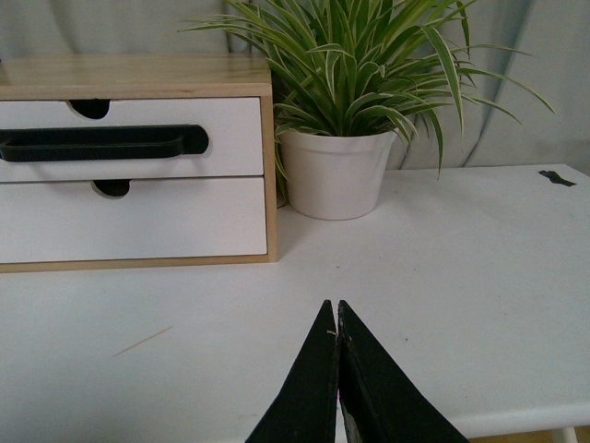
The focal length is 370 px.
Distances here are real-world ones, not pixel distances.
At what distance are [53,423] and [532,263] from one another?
52.9 centimetres

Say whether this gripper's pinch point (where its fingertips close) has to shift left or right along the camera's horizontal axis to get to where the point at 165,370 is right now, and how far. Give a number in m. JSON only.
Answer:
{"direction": "left", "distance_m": 0.124}

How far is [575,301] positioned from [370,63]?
346 millimetres

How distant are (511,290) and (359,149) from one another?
0.24 meters

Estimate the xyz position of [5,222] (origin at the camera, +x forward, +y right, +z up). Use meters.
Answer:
(0.405, -0.322, 0.003)

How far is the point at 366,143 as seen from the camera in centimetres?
47.3

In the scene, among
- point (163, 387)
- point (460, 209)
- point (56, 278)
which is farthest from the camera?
point (460, 209)

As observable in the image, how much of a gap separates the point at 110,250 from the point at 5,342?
5.20 inches

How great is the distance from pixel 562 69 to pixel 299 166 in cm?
51.6

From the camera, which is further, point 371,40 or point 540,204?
point 540,204

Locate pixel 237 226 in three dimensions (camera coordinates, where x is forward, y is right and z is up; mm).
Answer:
(426, -67, -1)

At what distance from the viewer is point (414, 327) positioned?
1.209ft

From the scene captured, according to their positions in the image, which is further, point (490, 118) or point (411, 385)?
point (490, 118)

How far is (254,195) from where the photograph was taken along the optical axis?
0.41 metres

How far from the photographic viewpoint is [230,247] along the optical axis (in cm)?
44.2

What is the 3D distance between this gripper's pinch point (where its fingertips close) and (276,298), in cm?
31.1

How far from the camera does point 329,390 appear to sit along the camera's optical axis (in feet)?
0.22

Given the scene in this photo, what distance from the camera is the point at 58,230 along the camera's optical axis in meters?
0.41

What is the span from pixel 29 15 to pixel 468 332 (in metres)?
0.70

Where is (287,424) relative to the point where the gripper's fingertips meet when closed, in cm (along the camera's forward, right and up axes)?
(-4.1, -0.9, -1.0)

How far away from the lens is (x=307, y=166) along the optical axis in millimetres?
501

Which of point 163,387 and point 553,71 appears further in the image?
point 553,71

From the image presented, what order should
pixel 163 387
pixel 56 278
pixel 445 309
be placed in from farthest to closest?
pixel 56 278 → pixel 445 309 → pixel 163 387

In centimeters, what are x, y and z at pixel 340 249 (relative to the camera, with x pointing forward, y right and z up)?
(48.5, 6.0, -3.1)

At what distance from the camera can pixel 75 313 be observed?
387 mm

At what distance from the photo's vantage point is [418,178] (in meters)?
0.68

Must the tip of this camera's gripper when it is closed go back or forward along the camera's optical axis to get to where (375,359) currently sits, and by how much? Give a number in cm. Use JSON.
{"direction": "back", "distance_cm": 2.6}
